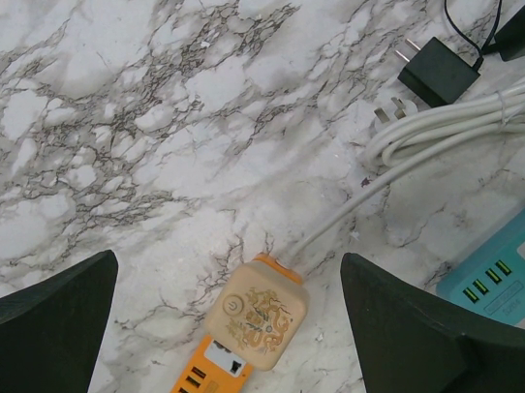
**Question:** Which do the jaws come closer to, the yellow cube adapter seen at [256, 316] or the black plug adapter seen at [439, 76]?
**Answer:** The yellow cube adapter

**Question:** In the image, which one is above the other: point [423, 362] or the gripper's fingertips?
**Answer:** The gripper's fingertips

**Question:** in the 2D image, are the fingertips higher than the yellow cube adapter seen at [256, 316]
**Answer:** Yes

